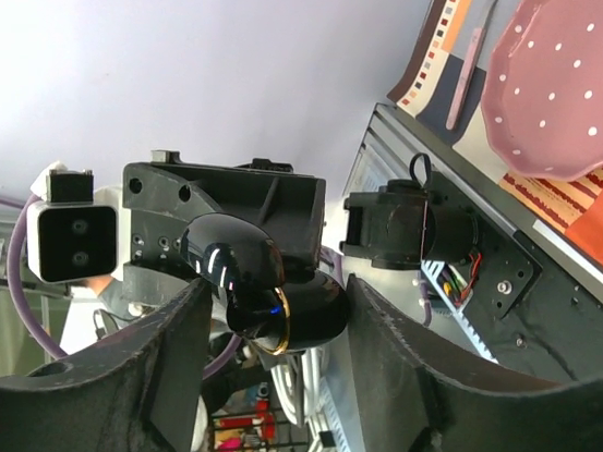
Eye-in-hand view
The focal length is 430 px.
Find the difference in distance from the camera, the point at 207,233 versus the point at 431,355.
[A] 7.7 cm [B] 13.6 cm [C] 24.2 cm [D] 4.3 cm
[D] 4.3 cm
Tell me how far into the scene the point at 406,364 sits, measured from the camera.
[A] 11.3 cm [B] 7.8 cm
[B] 7.8 cm
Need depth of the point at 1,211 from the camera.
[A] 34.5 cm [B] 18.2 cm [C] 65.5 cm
[C] 65.5 cm
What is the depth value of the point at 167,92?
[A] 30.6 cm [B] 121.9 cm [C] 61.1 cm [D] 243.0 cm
[C] 61.1 cm
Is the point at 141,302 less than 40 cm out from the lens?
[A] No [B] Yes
[B] Yes
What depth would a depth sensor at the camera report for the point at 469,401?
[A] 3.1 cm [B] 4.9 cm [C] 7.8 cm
[B] 4.9 cm
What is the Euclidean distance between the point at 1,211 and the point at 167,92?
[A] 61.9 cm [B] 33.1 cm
[B] 33.1 cm
